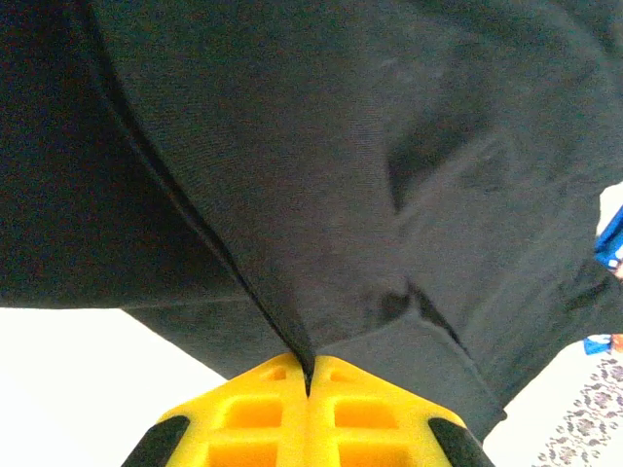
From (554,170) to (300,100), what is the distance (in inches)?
6.32

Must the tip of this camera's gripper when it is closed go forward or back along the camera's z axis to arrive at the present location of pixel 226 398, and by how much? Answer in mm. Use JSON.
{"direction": "back", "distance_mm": 24}

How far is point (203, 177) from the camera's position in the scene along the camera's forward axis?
10.0cm

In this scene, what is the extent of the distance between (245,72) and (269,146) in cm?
2.0

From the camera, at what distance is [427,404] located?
0.068 m

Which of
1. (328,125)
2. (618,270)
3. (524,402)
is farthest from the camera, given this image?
(524,402)

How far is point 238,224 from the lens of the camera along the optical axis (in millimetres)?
111

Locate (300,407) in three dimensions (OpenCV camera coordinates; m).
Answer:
(-0.001, 0.030, 0.067)

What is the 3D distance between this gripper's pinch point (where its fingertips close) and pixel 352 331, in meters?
0.069

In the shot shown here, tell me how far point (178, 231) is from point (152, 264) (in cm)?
1.1

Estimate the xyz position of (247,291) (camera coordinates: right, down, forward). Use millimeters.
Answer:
(-18, 17, 122)

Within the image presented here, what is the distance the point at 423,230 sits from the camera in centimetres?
20.5

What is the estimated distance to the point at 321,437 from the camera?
2.29 inches

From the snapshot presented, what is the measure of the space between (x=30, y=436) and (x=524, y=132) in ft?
0.726

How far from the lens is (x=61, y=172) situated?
89 millimetres

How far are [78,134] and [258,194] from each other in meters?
0.046

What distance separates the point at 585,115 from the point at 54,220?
0.212 m

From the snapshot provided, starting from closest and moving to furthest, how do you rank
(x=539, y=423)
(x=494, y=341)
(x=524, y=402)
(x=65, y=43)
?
(x=65, y=43)
(x=494, y=341)
(x=524, y=402)
(x=539, y=423)

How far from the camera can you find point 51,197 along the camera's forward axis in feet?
0.292

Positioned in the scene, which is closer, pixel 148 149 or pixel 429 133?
pixel 148 149

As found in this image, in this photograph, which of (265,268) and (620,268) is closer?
(265,268)

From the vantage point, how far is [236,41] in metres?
0.092

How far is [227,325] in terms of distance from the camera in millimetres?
131

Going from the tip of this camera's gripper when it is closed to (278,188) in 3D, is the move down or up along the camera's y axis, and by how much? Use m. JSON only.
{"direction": "up", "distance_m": 0.048}

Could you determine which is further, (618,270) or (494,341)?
(618,270)

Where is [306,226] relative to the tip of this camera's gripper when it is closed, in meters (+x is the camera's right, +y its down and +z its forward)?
(0.000, -0.038, 0.029)

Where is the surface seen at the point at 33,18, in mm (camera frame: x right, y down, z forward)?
(-56, -45, 78)
